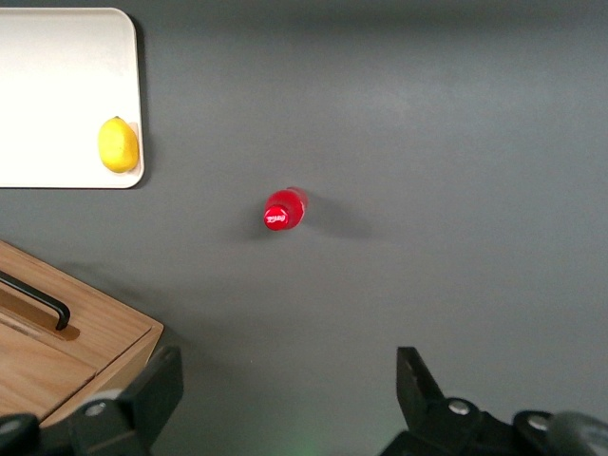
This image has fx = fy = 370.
Q1. At what distance from the camera does the red bottle at pixel x=283, y=210 appear?
A1. About 412 millimeters

Q2. Check the photo: how much farther is the spot at x=546, y=260 than the spot at x=168, y=362?
A2. About 469 millimeters

Q3. How far is the spot at x=168, y=362 from the red bottle at pixel x=283, y=210?
A3. About 291 millimeters

Q4. please estimate depth for the spot at x=520, y=218
A4. About 589 millimeters

